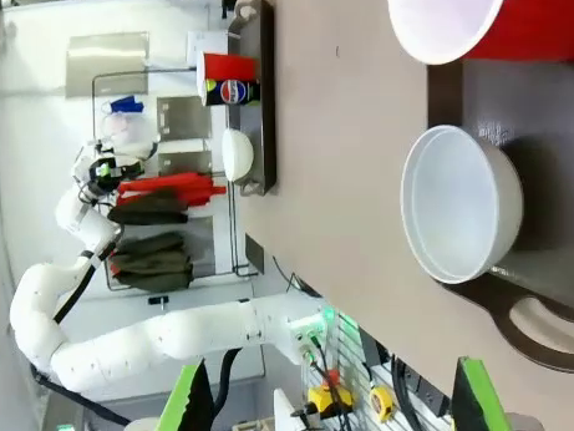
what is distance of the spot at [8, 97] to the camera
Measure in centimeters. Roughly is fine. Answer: 333 cm.
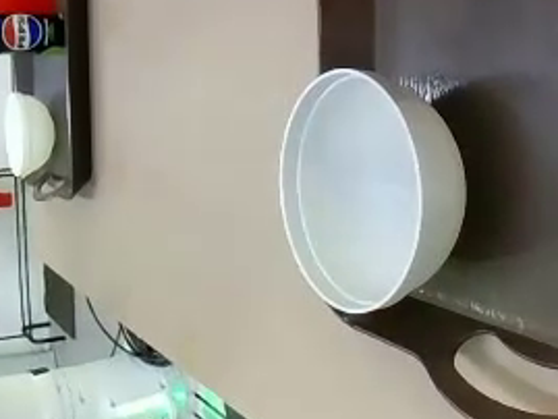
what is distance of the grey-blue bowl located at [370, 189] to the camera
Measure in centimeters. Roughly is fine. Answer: 39 cm.
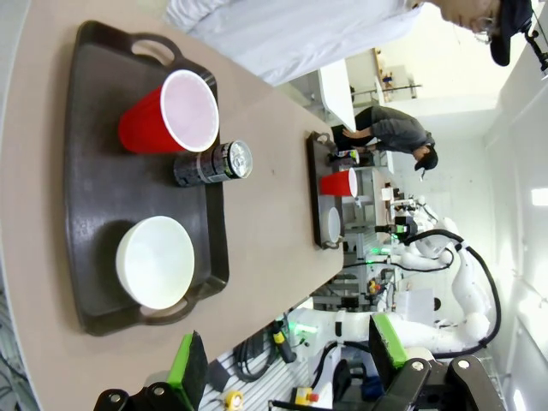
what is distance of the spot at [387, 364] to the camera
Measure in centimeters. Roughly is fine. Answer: 10 cm.
